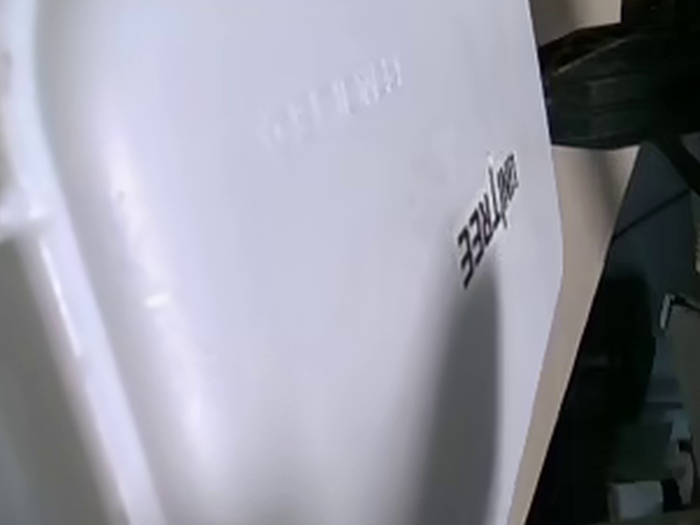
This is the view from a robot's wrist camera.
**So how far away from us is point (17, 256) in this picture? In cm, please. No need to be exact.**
~6 centimetres

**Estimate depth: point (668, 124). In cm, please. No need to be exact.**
~29 centimetres

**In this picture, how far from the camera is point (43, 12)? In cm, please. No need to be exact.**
~6 centimetres

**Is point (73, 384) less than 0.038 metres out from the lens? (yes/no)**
no

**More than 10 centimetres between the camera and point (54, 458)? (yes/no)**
no

